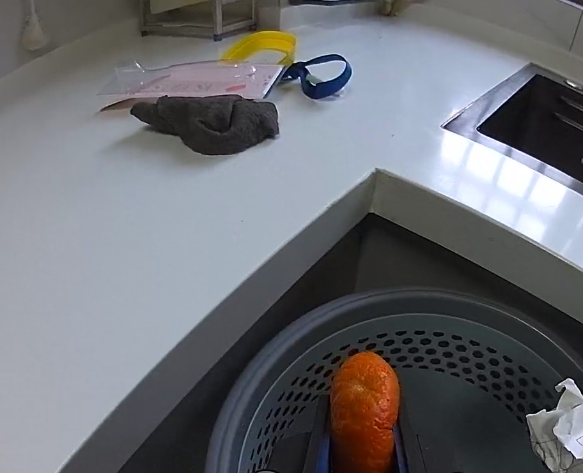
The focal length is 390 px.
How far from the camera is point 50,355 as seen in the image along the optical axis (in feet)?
0.49

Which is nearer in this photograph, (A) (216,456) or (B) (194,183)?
(A) (216,456)

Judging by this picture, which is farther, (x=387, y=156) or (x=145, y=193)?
(x=387, y=156)

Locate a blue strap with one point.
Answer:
(319, 73)

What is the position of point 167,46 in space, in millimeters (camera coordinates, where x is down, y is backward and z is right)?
(-291, -526, -195)

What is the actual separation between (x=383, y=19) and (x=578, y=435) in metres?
0.76

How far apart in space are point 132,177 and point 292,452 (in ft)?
0.71

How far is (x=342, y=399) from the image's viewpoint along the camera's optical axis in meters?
0.10

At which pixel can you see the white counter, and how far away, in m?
(105, 264), 0.190 m

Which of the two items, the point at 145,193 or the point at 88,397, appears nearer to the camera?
the point at 88,397

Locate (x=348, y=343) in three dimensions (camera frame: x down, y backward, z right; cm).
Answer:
(7.4, -26.2, 3.9)

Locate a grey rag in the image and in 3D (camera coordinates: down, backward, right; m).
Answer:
[213,121], at (-0.079, -0.257, -0.054)

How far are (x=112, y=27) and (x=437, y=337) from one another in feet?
2.30

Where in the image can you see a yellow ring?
[262, 45]

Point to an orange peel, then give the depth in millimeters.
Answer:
(362, 437), 87 millimeters

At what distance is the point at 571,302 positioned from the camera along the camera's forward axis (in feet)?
0.64

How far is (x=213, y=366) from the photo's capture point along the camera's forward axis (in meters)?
0.20

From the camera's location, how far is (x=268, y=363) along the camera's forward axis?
217 mm

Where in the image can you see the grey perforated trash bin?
[489, 322]

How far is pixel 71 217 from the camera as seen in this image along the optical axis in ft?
0.73

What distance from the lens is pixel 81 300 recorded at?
0.17 m

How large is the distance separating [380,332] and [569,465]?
17.5 cm

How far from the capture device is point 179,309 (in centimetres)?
16.7
